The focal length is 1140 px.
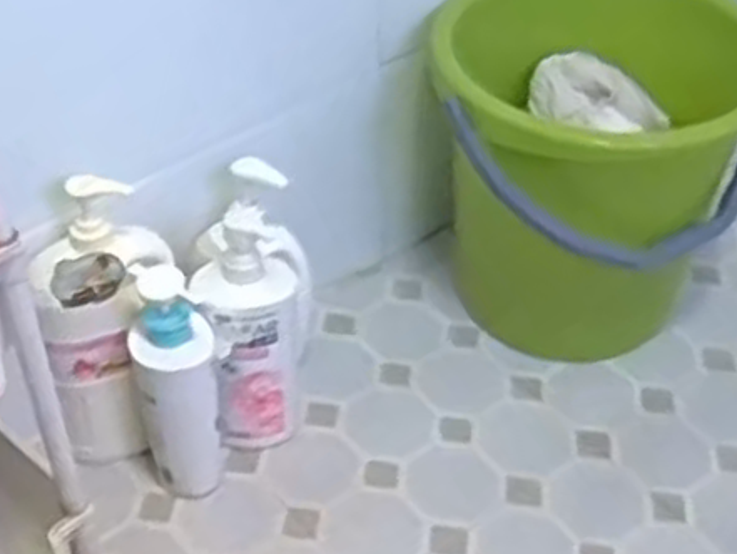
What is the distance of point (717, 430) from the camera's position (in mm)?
1156

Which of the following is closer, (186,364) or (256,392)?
(186,364)

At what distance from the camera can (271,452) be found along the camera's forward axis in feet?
3.699

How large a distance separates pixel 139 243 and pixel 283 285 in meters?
0.137

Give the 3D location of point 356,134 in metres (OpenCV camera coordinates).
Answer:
(-0.013, -0.154, 1.251)

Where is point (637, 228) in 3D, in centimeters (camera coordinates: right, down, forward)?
(24.9, -4.4, 106.3)

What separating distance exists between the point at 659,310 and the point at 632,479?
0.217 metres

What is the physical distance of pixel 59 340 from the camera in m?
0.997

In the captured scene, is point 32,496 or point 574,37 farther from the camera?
point 574,37

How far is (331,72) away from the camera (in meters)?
1.214

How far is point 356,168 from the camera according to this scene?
1270mm

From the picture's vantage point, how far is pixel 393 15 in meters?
1.175

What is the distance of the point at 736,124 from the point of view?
1.005 meters

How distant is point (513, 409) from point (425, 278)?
0.206 metres

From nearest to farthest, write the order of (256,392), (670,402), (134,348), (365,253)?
(134,348) < (256,392) < (670,402) < (365,253)

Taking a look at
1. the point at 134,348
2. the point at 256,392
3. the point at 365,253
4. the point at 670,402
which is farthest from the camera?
the point at 365,253

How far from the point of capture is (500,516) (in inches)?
42.32

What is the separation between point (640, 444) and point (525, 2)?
18.29 inches

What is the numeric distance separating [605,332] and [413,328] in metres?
0.207

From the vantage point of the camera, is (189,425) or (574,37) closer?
(189,425)

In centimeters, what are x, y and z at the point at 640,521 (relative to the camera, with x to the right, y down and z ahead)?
(25.8, 23.1, 107.4)

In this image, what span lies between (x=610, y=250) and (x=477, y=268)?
251 millimetres

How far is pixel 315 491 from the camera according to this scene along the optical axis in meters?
1.089
